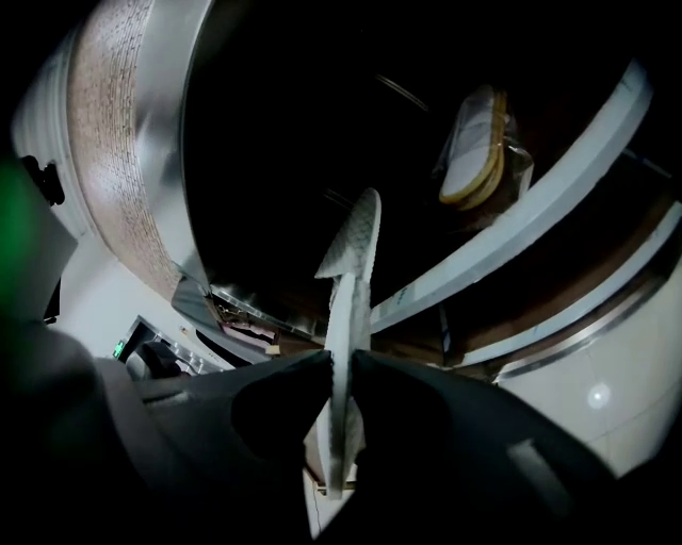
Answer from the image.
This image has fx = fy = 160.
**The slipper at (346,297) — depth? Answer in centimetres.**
11.1 cm

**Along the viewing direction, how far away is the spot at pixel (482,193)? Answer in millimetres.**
111 mm

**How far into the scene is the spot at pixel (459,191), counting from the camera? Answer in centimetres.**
12.8 cm

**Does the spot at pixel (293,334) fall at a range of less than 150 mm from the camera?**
no

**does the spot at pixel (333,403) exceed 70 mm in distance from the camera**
yes

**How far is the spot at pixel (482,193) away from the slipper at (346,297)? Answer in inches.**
6.0 in

